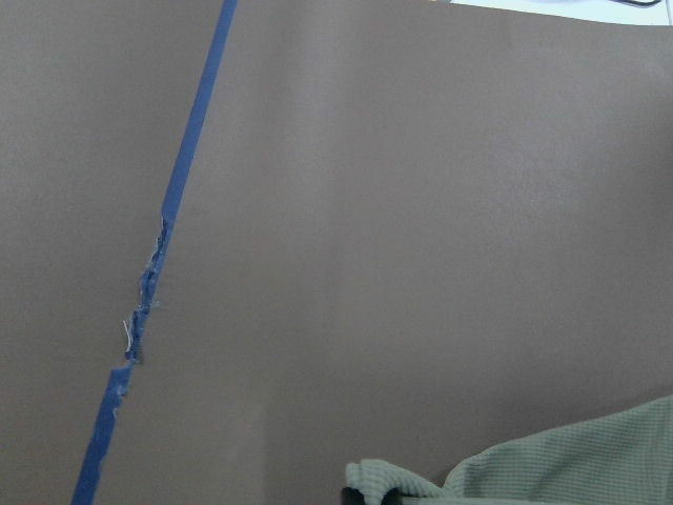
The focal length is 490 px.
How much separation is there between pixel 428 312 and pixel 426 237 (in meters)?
0.046

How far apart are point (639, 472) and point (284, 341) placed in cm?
19.1

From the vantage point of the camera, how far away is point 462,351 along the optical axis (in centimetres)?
26.4

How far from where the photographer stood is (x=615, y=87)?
1.098 ft

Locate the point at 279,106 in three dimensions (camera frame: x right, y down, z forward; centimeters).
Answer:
(-3.8, -9.7, 32.0)

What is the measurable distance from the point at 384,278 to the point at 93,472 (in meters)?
0.177

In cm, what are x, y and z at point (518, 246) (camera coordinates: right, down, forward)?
(10.7, -0.5, 28.8)

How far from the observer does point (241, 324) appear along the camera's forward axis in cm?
26.5

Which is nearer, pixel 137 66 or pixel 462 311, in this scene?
pixel 462 311

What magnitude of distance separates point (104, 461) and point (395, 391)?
0.148 metres

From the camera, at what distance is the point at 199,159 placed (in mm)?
303

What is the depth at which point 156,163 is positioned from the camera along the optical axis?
301 mm

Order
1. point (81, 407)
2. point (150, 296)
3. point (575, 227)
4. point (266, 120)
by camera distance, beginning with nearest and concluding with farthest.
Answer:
point (81, 407) < point (150, 296) < point (575, 227) < point (266, 120)

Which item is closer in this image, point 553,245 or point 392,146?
point 553,245

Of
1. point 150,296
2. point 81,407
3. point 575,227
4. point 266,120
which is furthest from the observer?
point 266,120

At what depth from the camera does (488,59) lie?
34.0 cm

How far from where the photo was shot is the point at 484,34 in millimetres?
349

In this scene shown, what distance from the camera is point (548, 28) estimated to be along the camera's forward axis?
35.3 cm

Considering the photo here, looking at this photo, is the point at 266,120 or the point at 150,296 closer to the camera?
the point at 150,296

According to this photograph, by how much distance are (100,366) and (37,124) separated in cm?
16.5

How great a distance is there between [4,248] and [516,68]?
1.125 ft

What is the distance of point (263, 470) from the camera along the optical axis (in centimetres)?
23.9

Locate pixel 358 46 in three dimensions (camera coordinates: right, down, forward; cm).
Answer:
(1.5, -14.5, 34.0)
